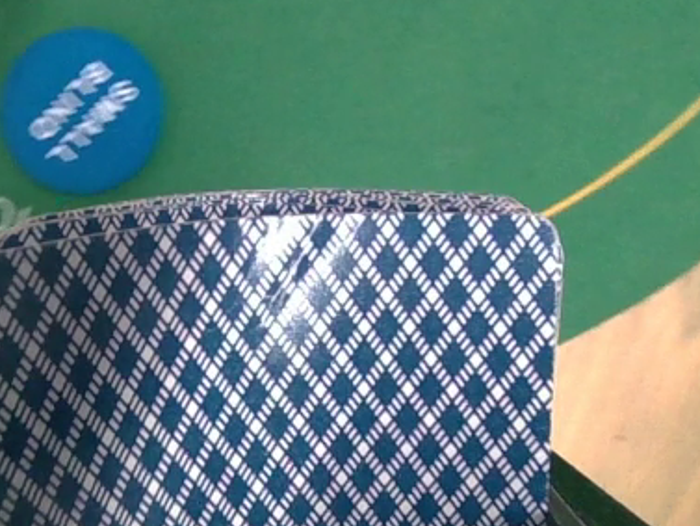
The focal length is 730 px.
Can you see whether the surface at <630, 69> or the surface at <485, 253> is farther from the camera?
The surface at <630, 69>
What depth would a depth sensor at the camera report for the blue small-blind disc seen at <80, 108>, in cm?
20.4 cm
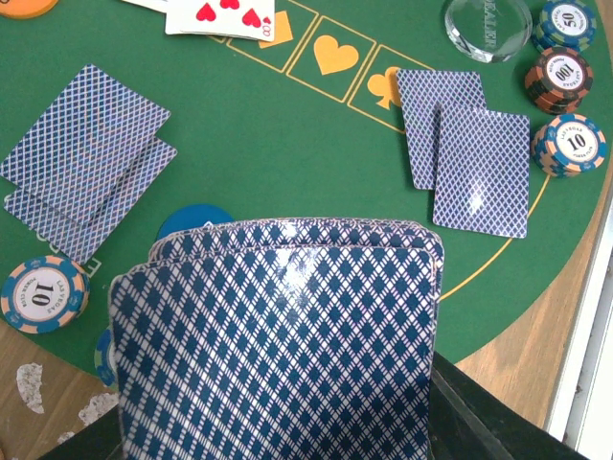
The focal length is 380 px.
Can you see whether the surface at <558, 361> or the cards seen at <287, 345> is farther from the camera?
The surface at <558, 361>
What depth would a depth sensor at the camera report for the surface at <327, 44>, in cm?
25.5 cm
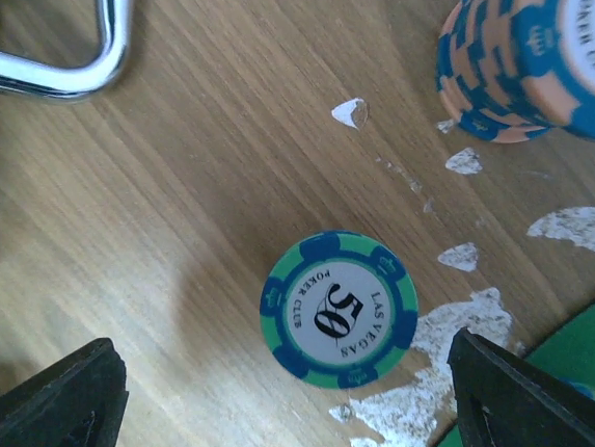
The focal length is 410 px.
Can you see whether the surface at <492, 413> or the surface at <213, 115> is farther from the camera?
The surface at <213, 115>
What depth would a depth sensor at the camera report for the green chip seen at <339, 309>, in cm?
10.2 cm
